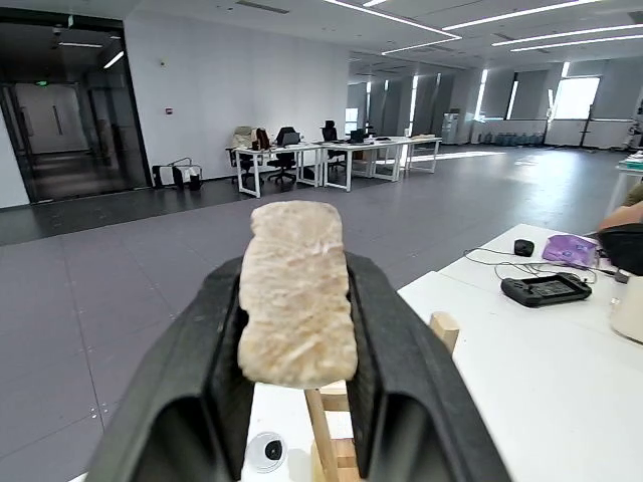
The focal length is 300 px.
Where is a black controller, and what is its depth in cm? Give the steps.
Location: (564, 286)
Edges: (505, 294), (588, 285)
Size in the image = √((588 - 505)² + (294 - 285)²) = 83 px
Actual size ≈ 21.5 cm
Depth = focal length × actual size / size in the image = 300 × 21.5 / 83 = 77.7 cm
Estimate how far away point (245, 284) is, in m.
0.067
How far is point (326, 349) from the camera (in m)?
0.063
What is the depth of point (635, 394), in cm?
51.1
